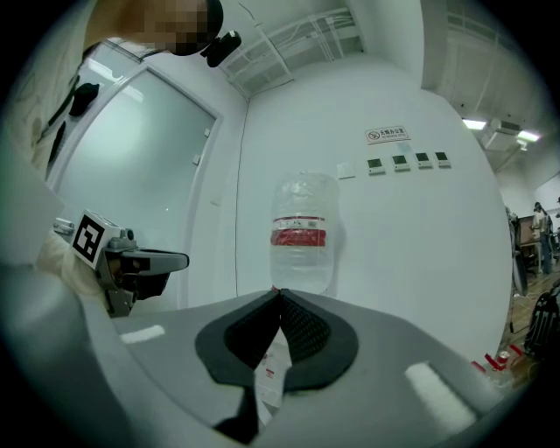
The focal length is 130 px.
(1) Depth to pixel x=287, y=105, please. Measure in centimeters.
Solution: ~104.7 centimeters
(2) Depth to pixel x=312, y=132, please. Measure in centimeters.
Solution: ~81.9 centimeters
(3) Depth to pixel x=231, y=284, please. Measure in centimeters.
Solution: ~86.8 centimeters
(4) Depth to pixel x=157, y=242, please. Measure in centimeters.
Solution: ~69.7 centimeters
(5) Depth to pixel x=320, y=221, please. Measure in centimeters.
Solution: ~44.9 centimeters
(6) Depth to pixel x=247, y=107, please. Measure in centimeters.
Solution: ~147.3 centimeters
